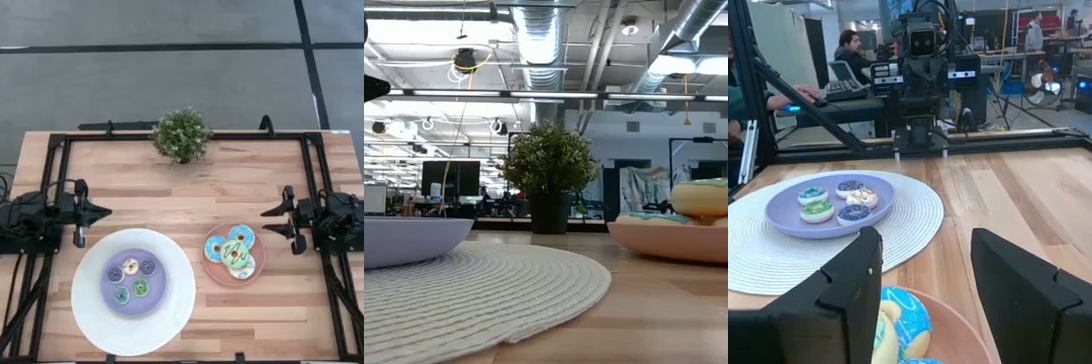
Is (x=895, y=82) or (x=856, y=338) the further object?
(x=895, y=82)

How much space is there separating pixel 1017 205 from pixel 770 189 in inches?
17.15

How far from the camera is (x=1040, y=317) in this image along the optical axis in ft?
0.219

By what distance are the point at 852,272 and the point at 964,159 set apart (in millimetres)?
660

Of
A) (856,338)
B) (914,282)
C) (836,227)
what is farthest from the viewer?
(836,227)

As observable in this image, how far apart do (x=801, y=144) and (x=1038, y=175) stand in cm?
56.0

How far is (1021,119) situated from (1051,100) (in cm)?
74.1

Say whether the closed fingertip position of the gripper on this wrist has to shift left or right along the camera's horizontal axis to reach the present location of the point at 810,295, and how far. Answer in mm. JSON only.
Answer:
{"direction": "left", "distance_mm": 25}

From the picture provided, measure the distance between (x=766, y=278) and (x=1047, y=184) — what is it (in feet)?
1.503

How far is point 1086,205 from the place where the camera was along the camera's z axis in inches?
19.39

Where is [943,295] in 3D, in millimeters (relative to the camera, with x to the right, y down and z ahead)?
(34, 114, 331)

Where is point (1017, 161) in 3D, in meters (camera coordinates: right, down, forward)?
(0.220, -0.042, 0.685)

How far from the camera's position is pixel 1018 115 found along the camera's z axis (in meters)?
3.539

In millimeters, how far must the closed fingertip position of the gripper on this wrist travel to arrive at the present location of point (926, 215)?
376

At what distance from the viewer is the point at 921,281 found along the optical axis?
0.352m

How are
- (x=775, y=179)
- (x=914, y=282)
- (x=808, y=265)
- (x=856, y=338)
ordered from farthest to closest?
1. (x=775, y=179)
2. (x=808, y=265)
3. (x=914, y=282)
4. (x=856, y=338)

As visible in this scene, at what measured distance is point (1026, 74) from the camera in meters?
3.741

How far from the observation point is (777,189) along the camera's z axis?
1.989ft

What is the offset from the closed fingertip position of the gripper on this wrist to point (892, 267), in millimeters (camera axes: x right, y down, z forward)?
(-26, 78, 265)

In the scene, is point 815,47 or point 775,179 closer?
point 775,179

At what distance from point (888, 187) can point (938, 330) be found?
29.1 cm

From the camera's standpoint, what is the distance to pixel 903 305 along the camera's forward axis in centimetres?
27.0

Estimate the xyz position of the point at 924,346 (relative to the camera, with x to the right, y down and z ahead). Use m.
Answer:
(0.011, 0.125, 0.250)

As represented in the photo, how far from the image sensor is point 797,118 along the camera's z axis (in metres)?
0.888

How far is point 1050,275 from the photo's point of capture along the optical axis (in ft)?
0.239

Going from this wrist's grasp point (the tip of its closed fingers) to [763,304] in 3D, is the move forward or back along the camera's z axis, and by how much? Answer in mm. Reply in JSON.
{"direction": "forward", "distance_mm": 220}

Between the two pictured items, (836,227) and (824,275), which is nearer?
(824,275)
